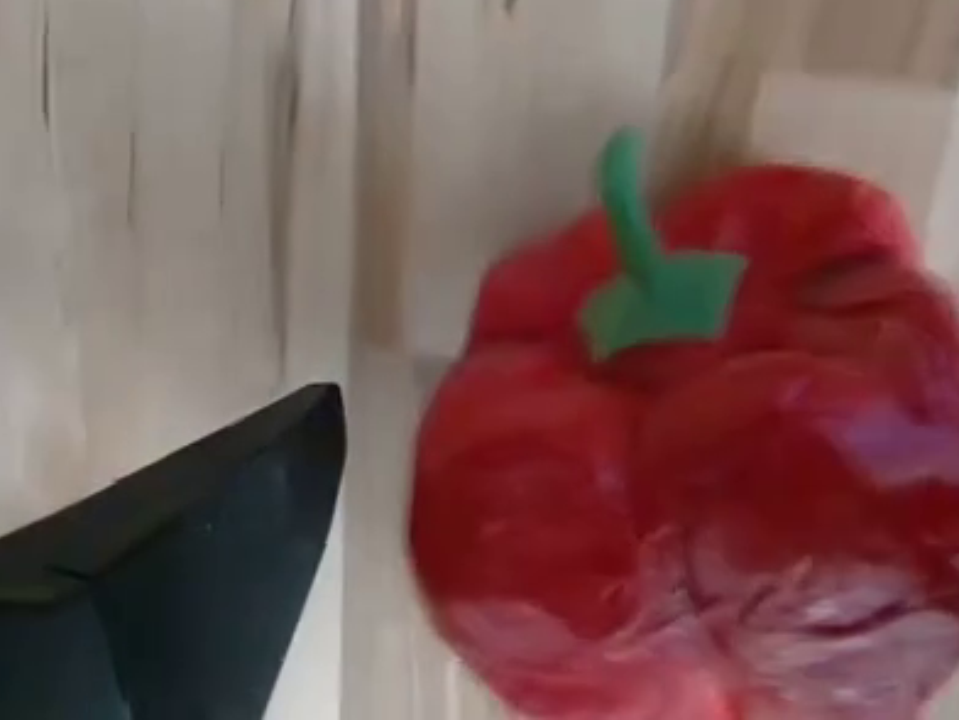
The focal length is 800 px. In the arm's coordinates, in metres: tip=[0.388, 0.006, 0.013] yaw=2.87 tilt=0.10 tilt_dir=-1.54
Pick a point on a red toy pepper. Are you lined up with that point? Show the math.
Red toy pepper: at (730, 454)
Where the gripper would land: (648, 419)
Gap right in the image ≈ 0.005 m
Gap up in the image ≈ 0.012 m (as if seen from straight overhead; perspective puts the point's pixel below the landing spot)
Image right, in the arm's axes = (cos(yaw), sin(yaw)) = (cos(2.87), sin(2.87)) = (-0.963, 0.268)
Image up, in the arm's axes = (-sin(yaw), cos(yaw)) = (-0.268, -0.963)
Move = gap right × image right + gap up × image up = 0.005 × (-0.963, 0.268) + 0.012 × (-0.268, -0.963) = (-0.008, -0.010) m
Goal = tip + move = (0.388, 0.006) + (-0.008, -0.010) = (0.380, -0.004) m
Distance to move = √((-0.008)² + (-0.010)²) = 0.013 m
Lined up (within 0.02 m)? 0.013 < 0.02, so yes
